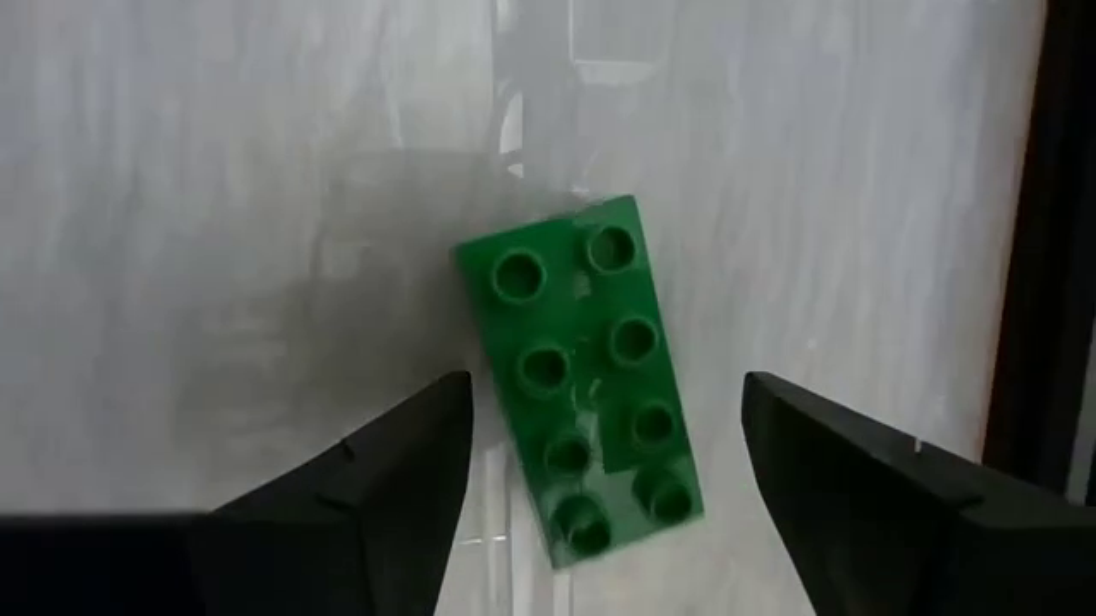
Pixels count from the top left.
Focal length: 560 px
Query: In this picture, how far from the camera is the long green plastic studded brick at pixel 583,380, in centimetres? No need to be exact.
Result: 10
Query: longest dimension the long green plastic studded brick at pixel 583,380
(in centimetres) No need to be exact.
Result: 6
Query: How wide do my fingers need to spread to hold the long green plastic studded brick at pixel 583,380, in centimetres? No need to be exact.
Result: 3
